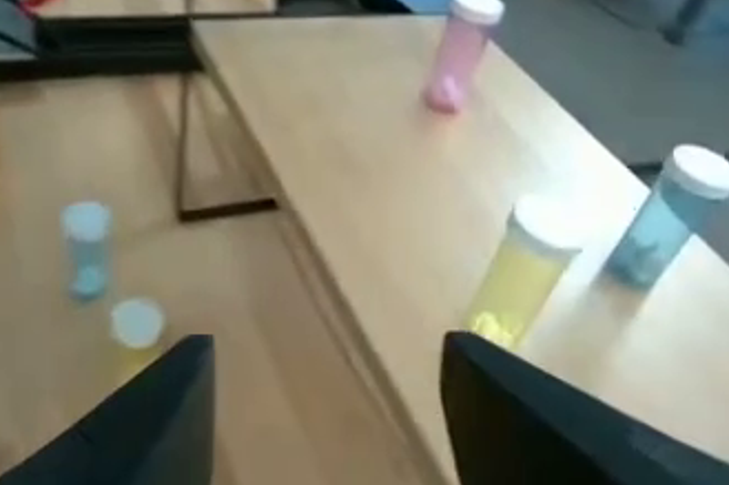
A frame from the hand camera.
Query: Suppose a fan blew on the yellowish bottle seen at (539, 244) from the side that faces the centre of the picture. Which way would it get pushed, left or right?
Result: right
Query: If the blue bottle seen at (696, 180) had been mistakenly moved to exactly where the yellowish bottle seen at (539, 244) is, which way would it need to go back in the image, left or right?
Result: right
Query: Going by the picture, should the pink bottle seen at (475, 9) be shifted left or right to make it less off-centre?
Result: left
Query: In this photo, which way should my eyes move to go from the blue bottle seen at (696, 180) to the pink bottle seen at (475, 9), right or left?
Result: left
